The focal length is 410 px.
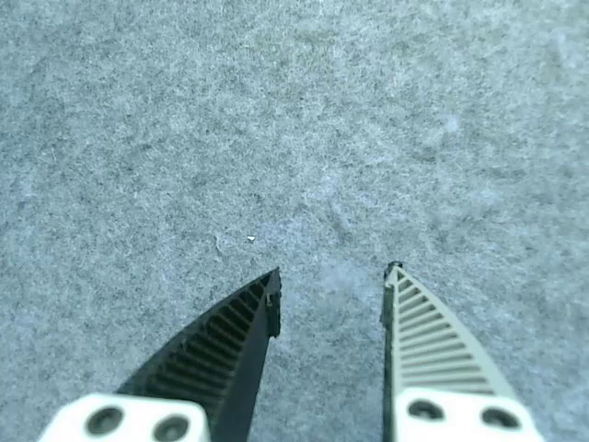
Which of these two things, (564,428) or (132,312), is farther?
(132,312)

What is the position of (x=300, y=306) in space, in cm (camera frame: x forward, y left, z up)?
(15.6, -0.2, -3.1)

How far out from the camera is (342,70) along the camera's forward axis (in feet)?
0.520

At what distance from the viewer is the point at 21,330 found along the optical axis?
7.57 inches

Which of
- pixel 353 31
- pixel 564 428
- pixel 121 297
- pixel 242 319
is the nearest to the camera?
pixel 242 319

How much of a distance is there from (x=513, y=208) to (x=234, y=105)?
0.366 ft

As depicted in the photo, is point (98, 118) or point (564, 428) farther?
point (98, 118)

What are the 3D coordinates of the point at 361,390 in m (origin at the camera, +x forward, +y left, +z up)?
(0.148, -0.024, -0.060)

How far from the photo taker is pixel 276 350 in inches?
6.17

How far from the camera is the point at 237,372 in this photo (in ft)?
0.305

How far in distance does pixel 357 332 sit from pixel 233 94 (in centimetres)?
10.6

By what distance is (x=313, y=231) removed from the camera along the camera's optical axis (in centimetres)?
15.7

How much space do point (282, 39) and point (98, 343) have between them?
150 millimetres

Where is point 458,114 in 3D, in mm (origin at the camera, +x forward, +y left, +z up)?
(146, -58, 38)

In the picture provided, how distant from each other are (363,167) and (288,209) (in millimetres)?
32

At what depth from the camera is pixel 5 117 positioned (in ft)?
0.675

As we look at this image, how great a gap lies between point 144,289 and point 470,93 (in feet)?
0.488

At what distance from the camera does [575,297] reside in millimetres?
133

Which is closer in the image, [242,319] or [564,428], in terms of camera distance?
[242,319]

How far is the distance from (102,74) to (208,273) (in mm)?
105

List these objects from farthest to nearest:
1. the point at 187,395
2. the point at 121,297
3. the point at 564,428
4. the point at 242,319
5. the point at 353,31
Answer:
the point at 121,297 → the point at 353,31 → the point at 564,428 → the point at 242,319 → the point at 187,395

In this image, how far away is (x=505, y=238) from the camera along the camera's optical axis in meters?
0.139

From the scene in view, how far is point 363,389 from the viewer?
0.148 metres
